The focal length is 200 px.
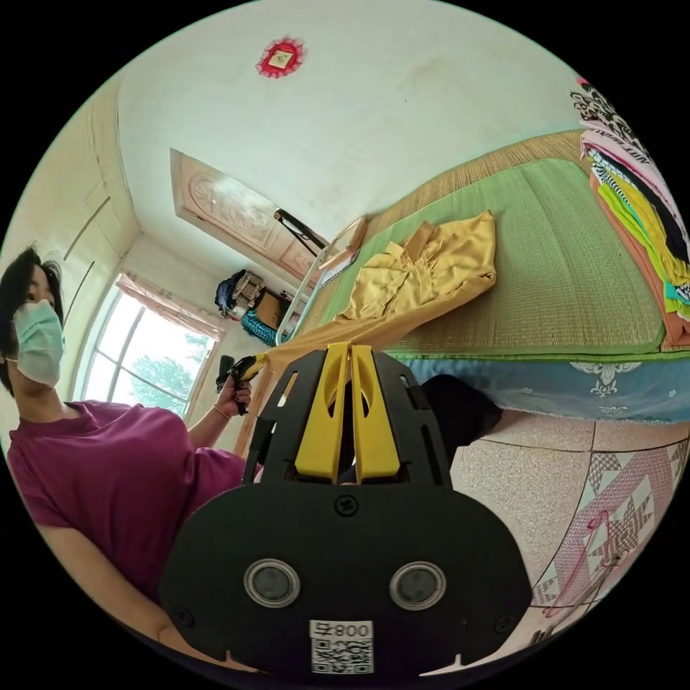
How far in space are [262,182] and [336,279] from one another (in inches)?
36.73

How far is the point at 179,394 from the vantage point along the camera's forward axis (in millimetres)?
2438

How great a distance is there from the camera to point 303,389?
86 millimetres

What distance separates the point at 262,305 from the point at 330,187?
1807 mm

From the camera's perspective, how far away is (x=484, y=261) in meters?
0.351

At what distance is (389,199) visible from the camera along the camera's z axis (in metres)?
0.953

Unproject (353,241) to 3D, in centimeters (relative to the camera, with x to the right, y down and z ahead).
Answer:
(2.5, -62.1, 103.1)

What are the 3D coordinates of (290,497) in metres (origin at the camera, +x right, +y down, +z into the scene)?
(-0.016, 0.040, 0.046)

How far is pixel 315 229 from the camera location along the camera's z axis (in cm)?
137.7

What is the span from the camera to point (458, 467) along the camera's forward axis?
65.9 cm

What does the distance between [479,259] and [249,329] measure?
9.669 feet

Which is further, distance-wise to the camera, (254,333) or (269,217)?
(254,333)

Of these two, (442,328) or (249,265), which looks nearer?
(442,328)

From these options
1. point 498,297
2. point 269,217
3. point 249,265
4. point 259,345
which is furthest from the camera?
point 259,345

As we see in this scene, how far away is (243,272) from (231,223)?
0.642 meters

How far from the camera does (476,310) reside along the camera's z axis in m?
0.355

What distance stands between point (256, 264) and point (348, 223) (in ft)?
4.501

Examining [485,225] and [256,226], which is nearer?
[485,225]

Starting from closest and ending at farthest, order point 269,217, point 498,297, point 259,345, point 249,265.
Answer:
1. point 498,297
2. point 269,217
3. point 249,265
4. point 259,345

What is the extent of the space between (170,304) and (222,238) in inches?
52.82

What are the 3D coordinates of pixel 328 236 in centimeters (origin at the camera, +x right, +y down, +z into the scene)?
(-15.5, -89.1, 140.9)

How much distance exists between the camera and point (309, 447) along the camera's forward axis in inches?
2.56

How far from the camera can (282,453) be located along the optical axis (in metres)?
0.062
